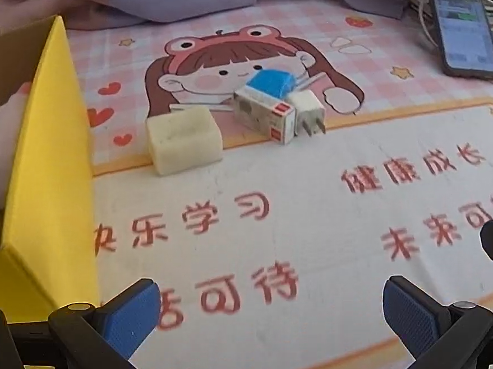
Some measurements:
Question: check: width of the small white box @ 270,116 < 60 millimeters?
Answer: Yes

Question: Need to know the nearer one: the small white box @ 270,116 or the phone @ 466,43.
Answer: small white box

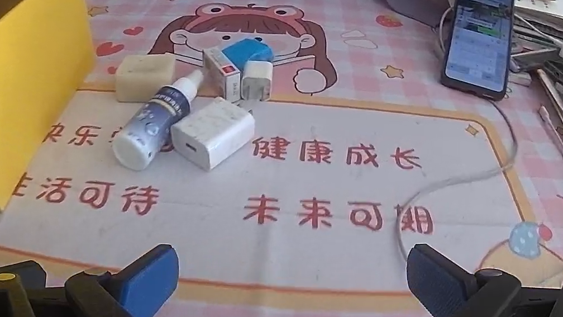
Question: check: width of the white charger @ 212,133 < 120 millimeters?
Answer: Yes

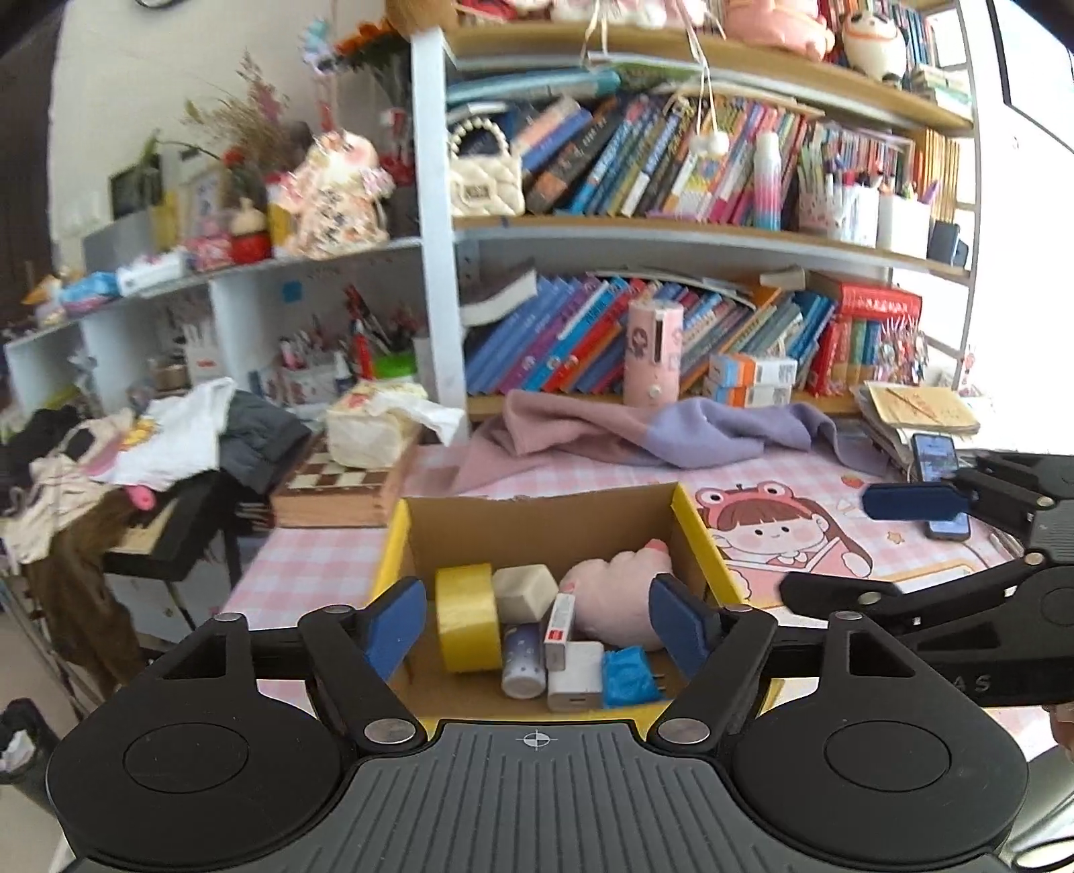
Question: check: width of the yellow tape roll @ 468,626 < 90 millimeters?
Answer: Yes

